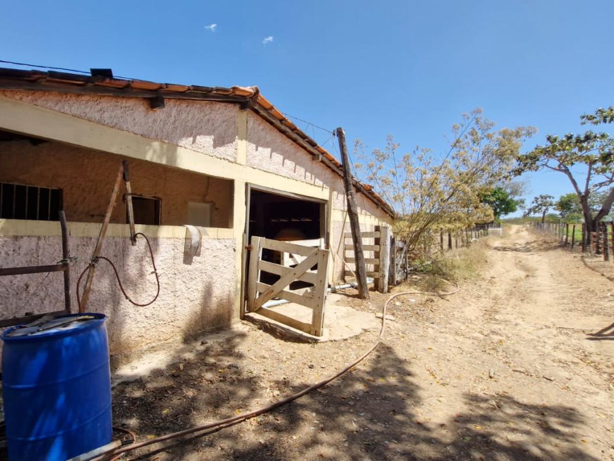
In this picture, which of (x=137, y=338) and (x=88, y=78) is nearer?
(x=88, y=78)

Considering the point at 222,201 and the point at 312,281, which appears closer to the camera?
the point at 312,281

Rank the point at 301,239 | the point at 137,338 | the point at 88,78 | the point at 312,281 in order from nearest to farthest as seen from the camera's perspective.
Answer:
1. the point at 88,78
2. the point at 137,338
3. the point at 312,281
4. the point at 301,239

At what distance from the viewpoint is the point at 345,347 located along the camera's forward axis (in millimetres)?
4858

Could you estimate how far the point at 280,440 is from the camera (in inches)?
110

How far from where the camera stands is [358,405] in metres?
3.44

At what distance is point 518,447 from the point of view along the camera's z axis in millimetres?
2898

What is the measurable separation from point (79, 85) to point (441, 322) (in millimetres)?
6684

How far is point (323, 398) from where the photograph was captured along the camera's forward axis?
353 cm

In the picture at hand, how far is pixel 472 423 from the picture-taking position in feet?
10.6

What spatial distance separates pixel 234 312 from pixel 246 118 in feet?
10.7

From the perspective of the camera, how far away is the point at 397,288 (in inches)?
361

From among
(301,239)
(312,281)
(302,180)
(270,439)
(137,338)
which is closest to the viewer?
(270,439)

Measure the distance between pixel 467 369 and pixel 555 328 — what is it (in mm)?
3113

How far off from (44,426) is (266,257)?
23.7 feet

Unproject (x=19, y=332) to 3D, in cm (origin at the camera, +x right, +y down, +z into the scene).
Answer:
(-190, 67, 213)

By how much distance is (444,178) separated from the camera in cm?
1109

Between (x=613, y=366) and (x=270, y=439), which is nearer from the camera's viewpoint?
(x=270, y=439)

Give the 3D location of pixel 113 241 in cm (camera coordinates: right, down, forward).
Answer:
(-225, 12, 383)

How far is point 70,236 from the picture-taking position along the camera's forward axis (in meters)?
3.42

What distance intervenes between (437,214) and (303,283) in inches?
190

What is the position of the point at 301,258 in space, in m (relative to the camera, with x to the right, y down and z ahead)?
(-0.13, 0.58, 7.25)

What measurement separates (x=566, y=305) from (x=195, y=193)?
338 inches
